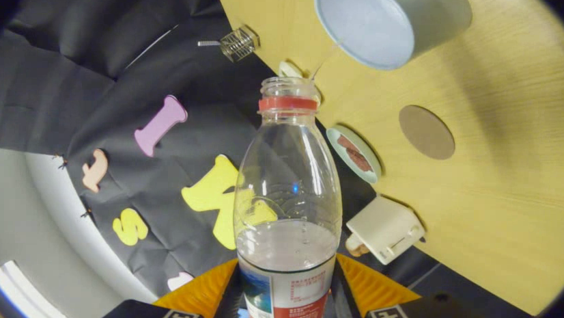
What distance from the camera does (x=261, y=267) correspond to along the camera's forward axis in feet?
0.33

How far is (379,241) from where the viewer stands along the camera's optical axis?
0.46m

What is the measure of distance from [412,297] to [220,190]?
0.84 metres

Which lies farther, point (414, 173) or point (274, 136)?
point (414, 173)

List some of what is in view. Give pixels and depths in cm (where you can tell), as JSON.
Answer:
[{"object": "bottle", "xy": [287, 208], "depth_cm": 10.0}, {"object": "small oval dish", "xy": [354, 154]}, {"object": "round brown coaster", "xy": [426, 131], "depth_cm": 25.5}, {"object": "table", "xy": [523, 174]}, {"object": "cup", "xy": [386, 10]}]

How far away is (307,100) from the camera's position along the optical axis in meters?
0.11

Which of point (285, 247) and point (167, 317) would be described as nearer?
point (167, 317)

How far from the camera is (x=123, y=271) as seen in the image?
3.311 feet

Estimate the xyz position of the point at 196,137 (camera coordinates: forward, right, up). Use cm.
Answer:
(85.4, -34.5, 10.4)

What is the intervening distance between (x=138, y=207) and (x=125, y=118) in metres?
0.51

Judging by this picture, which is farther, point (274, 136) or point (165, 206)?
point (165, 206)

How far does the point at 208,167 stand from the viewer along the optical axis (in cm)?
85.5

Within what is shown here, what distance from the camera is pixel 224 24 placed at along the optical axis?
0.84m

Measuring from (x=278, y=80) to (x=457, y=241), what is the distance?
50.4 cm

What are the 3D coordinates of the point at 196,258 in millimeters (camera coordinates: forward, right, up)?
(886, -399, -519)

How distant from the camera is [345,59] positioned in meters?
0.30

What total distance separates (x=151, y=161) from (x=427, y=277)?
1.40m

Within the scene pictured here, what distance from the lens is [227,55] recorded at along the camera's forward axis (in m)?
0.58
